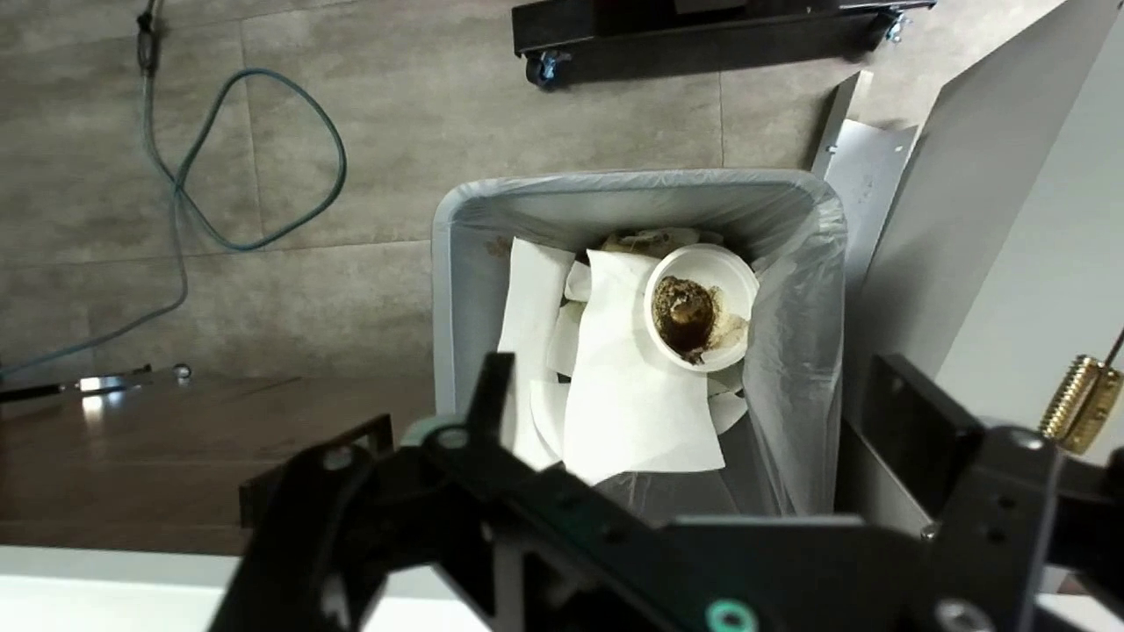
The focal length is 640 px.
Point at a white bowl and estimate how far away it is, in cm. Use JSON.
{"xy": [704, 264], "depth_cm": 79.8}
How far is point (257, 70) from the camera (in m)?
1.267
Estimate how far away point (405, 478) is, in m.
0.113
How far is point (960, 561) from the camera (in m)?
0.078
